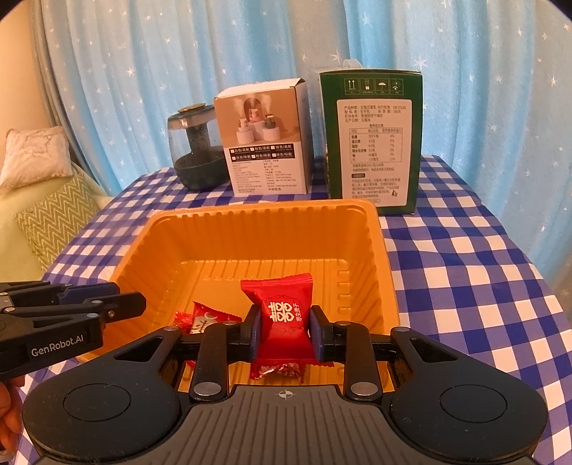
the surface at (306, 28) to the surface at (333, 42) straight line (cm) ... 6.6
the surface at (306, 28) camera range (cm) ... 42.1
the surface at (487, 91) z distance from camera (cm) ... 41.9
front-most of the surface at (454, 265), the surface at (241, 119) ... surface at (454, 265)
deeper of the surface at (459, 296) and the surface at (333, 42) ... surface at (333, 42)
